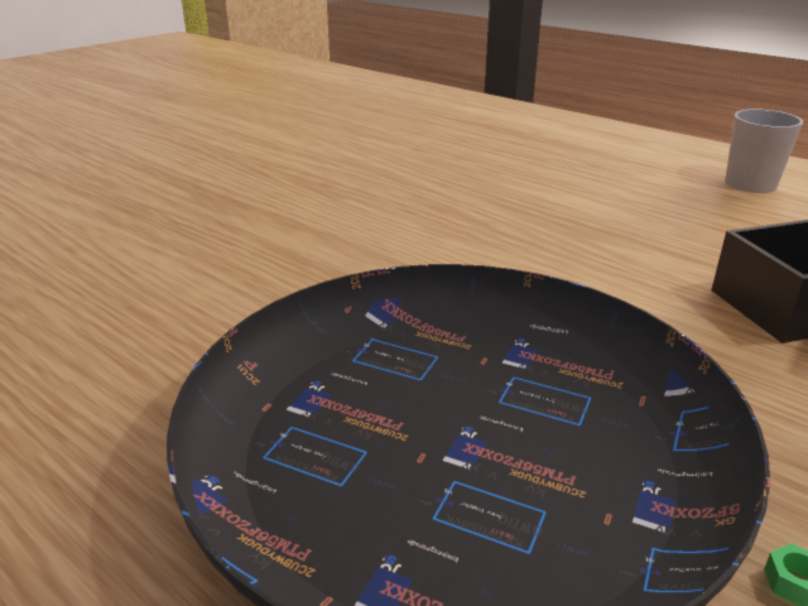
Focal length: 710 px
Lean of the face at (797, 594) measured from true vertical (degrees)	0°
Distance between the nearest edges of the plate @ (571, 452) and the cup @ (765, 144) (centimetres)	29.4 cm
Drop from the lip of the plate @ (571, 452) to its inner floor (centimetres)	3.0 cm
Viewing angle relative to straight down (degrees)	59°
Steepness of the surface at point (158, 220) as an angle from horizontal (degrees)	0°
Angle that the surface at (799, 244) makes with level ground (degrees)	90°
